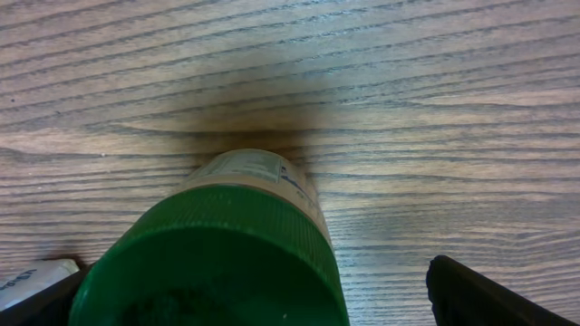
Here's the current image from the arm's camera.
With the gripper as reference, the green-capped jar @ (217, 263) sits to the left.
